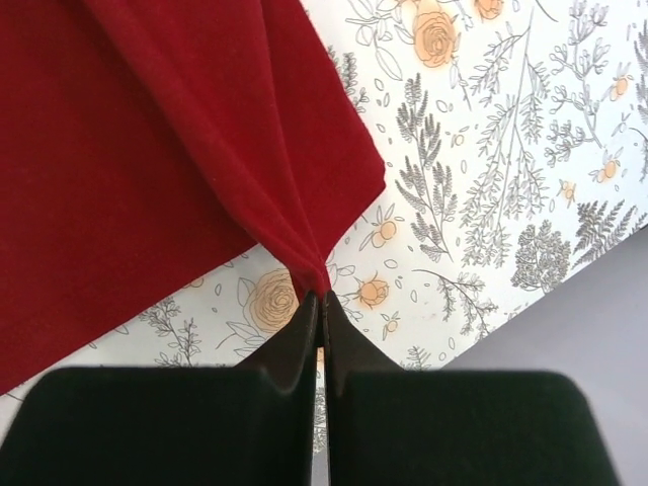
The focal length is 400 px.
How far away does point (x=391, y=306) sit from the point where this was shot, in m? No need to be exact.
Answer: 0.25 m
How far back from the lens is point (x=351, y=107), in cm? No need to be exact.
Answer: 19 cm
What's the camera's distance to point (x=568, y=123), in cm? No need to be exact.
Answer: 26 cm
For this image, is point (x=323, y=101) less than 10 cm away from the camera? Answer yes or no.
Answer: No
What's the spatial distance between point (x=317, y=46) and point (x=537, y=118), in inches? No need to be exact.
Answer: 6 in
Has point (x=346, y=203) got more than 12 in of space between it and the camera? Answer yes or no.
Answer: No
